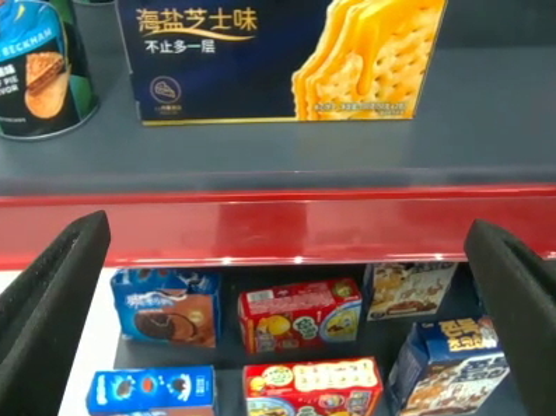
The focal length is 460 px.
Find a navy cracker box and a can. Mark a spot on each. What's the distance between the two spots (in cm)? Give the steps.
Navy cracker box: at (252, 60), depth ≈ 25.8 cm
Can: at (13, 41), depth ≈ 23.8 cm
Offset across the image ≈ 12.6 cm
Depth offset = 25.8 - 23.8 = 2.0 cm
Total distance = sqrt(offset across the image^2 + depth offset^2) = sqrt(12.6^2 + 2.0^2) = 12.8 cm
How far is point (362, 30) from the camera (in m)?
0.25
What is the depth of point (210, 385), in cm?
51.0
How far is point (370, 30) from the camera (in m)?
0.25
